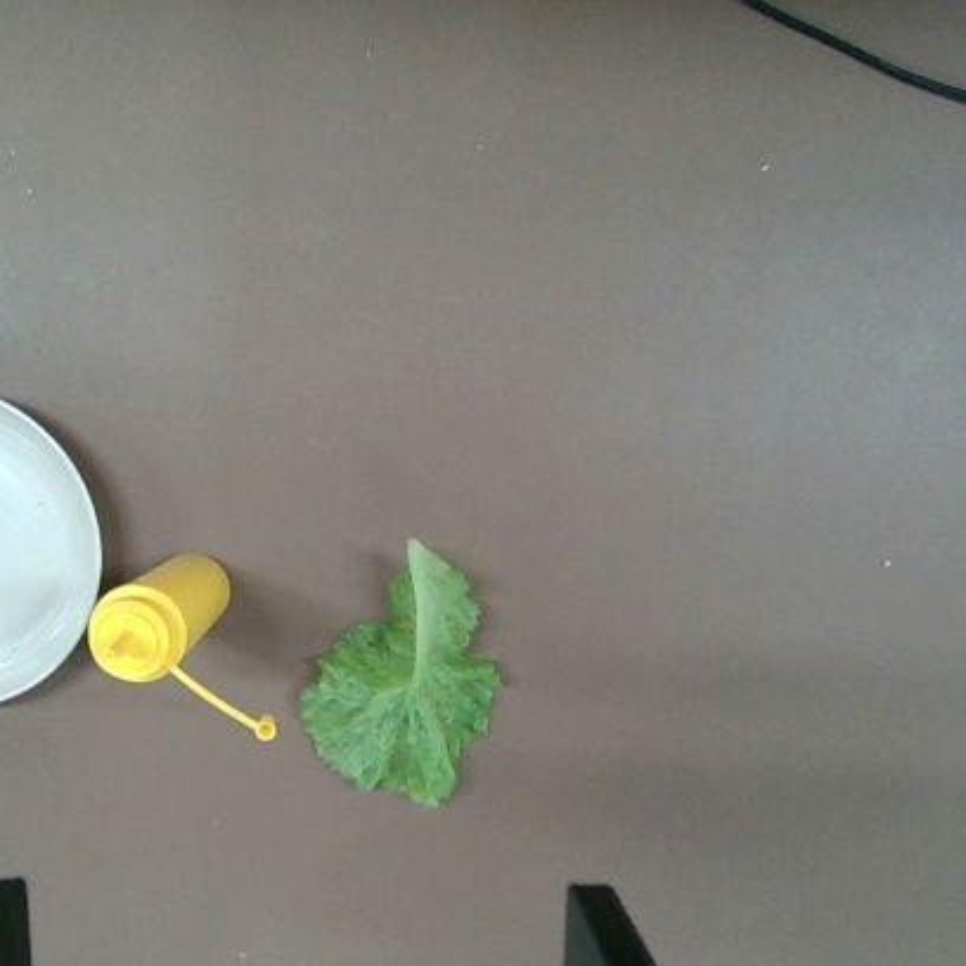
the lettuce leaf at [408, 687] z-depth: 559 millimetres
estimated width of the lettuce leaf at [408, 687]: 108 millimetres
